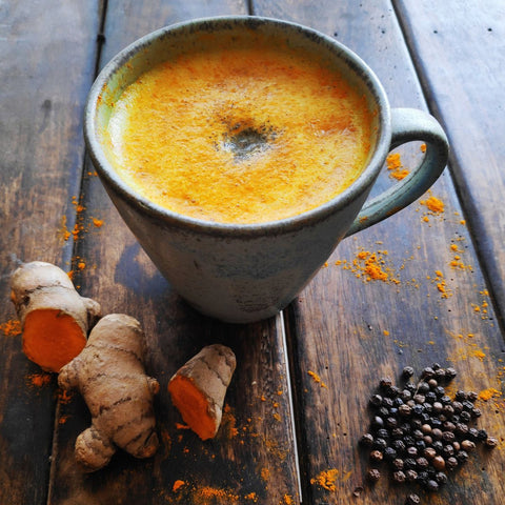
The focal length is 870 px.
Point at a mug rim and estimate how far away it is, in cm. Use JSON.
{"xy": [237, 227], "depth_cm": 23.7}
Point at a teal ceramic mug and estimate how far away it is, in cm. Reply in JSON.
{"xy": [264, 247], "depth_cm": 24.5}
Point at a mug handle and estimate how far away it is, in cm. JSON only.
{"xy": [418, 176], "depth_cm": 28.6}
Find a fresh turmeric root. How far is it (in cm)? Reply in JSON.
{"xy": [113, 391], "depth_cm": 27.8}
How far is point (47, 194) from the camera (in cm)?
33.8
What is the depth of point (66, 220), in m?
0.331
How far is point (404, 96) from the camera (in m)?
0.378
